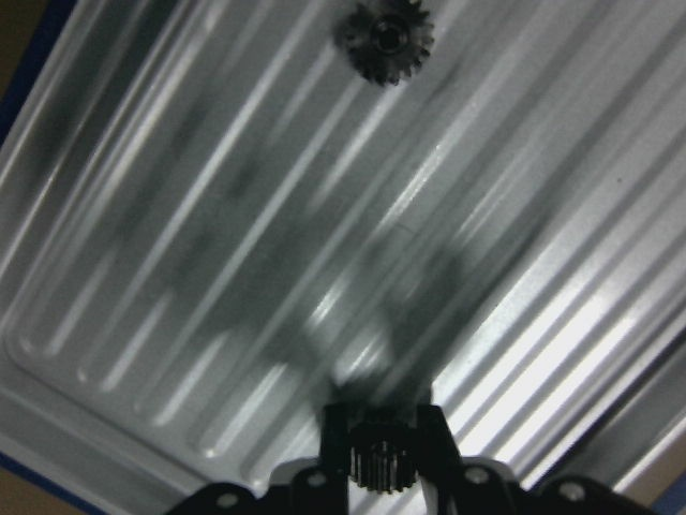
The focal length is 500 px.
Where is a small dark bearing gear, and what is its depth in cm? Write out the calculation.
Position in the image: (387, 34)
Endpoints: (343, 42), (432, 42)
Size in the image = 432 - 343 = 89 px
Actual size ~ 2.2 cm
Distance from the camera = focal length * actual size / size in the image = 500 * 2.2 / 89 = 12.4 cm
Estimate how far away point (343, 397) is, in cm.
15.8
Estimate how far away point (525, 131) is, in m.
0.137
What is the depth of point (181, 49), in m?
0.134
